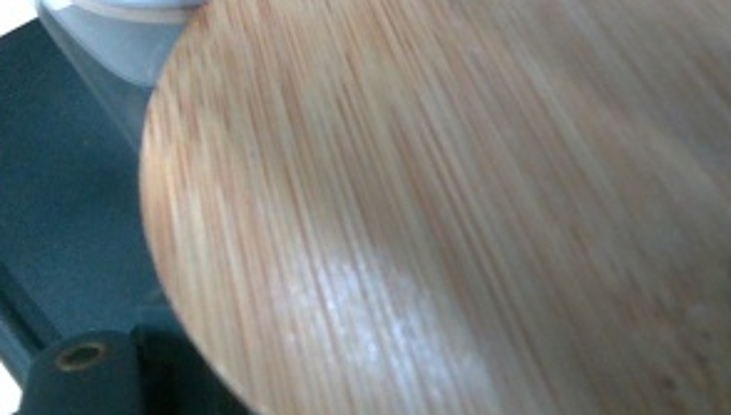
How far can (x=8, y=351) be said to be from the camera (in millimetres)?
122

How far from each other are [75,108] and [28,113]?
0.013 metres

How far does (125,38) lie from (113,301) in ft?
0.228

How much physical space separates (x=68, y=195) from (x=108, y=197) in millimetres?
11

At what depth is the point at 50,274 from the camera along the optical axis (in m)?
0.141

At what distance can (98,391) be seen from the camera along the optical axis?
65 millimetres

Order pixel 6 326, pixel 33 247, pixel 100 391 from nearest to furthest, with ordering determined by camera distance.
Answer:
pixel 100 391
pixel 6 326
pixel 33 247

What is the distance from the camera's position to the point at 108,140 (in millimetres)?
160

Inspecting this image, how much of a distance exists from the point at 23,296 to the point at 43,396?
0.085 m

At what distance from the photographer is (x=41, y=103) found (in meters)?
0.168

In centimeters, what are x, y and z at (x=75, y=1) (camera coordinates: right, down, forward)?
(-4.0, -2.9, 7.9)

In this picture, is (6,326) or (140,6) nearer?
(140,6)

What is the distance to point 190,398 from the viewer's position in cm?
7.6

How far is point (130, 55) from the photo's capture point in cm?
8.9

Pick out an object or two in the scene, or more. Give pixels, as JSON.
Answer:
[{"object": "bamboo lid", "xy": [530, 192]}]

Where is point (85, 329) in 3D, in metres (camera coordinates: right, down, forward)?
(-0.062, 0.027, 0.126)

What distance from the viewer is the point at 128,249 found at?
0.468ft

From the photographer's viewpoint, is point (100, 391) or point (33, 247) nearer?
point (100, 391)
